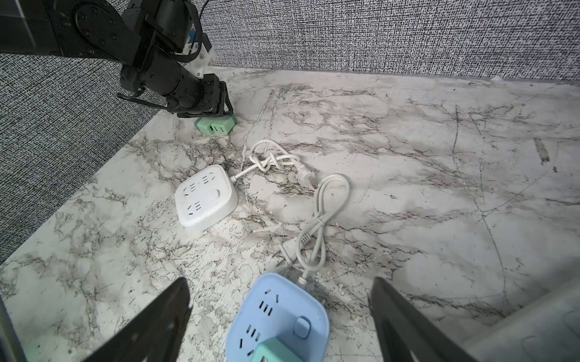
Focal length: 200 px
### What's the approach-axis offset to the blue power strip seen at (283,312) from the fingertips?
Roughly 75 millimetres ahead of the tips.

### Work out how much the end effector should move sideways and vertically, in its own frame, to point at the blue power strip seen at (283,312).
It's 1 millimetre left and 140 millimetres down.

